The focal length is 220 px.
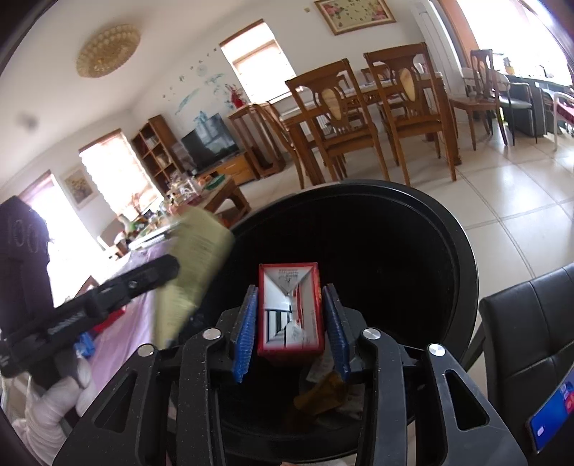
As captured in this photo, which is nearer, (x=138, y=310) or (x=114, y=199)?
(x=138, y=310)

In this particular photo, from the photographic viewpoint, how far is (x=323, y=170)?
2.322 metres

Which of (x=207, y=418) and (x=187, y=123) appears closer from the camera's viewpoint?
(x=207, y=418)

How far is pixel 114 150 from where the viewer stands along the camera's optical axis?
3144mm

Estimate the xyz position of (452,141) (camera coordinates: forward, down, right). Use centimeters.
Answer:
(129.8, -79.7, 132.5)

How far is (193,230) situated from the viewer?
16.3cm

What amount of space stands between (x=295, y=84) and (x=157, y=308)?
1.455 m

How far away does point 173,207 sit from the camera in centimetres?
211.6

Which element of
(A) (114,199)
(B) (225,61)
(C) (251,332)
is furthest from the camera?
(A) (114,199)

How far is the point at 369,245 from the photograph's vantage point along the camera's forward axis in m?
0.266

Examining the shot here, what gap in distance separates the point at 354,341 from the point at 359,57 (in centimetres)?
359.5

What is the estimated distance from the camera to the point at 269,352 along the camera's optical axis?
100 millimetres

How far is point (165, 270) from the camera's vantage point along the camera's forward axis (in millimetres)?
145

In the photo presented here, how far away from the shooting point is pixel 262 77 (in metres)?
2.792

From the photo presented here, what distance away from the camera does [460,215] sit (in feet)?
3.505

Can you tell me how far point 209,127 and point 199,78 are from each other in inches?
39.53

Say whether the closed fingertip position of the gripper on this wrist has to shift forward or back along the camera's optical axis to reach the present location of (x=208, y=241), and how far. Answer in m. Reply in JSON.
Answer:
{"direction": "forward", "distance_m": 0.037}

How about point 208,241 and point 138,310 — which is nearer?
point 208,241

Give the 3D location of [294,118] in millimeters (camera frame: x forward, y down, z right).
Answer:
(1601, -979, 56)

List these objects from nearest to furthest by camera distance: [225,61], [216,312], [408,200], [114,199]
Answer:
1. [408,200]
2. [216,312]
3. [225,61]
4. [114,199]

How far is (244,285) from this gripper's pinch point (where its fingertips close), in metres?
0.171

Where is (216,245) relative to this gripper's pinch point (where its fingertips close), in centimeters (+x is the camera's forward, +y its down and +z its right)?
(4.0, -3.3, -5.7)

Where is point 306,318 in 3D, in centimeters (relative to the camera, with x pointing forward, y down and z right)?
(10.7, 3.9, 0.9)

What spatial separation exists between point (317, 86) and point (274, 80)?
2266 mm

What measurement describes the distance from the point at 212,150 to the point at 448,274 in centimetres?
388.7

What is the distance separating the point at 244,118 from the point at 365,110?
236.4cm

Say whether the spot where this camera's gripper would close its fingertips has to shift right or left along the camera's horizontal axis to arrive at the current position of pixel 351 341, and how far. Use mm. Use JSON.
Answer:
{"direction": "right", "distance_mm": 23}
